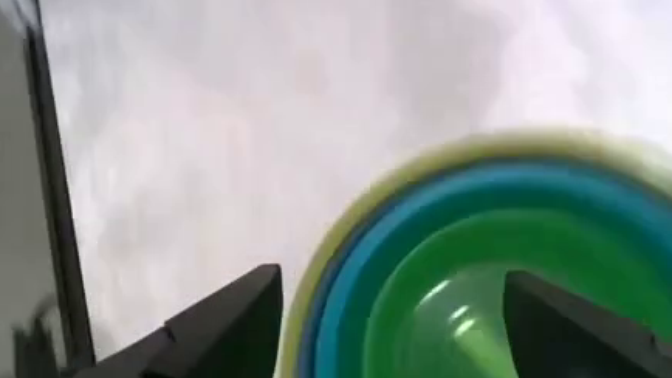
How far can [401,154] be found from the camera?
11.41 inches

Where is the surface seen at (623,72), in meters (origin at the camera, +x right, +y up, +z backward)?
(0.154, 0.063, -0.267)

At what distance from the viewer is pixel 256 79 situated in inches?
13.33

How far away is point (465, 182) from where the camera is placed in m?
0.21

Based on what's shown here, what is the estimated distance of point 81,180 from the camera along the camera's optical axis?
362 mm

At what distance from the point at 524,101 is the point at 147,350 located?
0.26 metres

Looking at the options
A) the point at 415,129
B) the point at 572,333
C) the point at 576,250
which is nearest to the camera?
the point at 572,333

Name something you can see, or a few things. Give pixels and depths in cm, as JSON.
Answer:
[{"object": "bright green bowl", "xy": [471, 338], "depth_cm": 22.2}]

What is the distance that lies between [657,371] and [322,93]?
0.902 feet

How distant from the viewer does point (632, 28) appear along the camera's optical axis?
0.894 ft

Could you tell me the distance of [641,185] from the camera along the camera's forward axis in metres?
0.18

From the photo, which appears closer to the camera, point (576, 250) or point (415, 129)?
point (576, 250)

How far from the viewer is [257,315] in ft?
0.28

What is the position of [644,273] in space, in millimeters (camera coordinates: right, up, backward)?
(116, -32, -184)

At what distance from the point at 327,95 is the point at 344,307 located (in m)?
0.15

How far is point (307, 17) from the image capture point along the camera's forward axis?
13.43 inches

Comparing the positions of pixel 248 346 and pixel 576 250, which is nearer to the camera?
pixel 248 346

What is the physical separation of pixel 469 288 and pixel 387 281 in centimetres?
3.8
